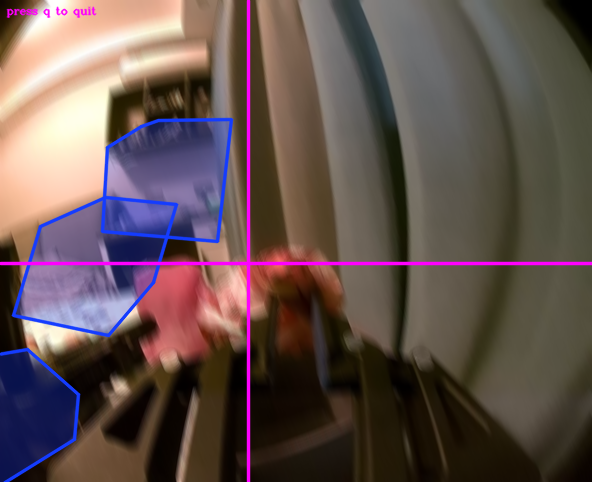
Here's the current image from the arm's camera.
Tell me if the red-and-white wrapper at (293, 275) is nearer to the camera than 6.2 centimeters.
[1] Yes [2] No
[2] No

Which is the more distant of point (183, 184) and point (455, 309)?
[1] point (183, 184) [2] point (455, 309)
[1] point (183, 184)

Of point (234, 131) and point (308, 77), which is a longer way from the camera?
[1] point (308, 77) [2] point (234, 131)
[2] point (234, 131)

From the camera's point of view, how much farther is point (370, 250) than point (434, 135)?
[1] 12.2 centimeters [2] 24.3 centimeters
[1] 12.2 centimeters

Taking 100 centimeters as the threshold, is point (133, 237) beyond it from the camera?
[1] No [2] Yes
[2] Yes

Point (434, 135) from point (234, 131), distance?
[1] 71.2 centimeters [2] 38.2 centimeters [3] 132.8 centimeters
[2] 38.2 centimeters

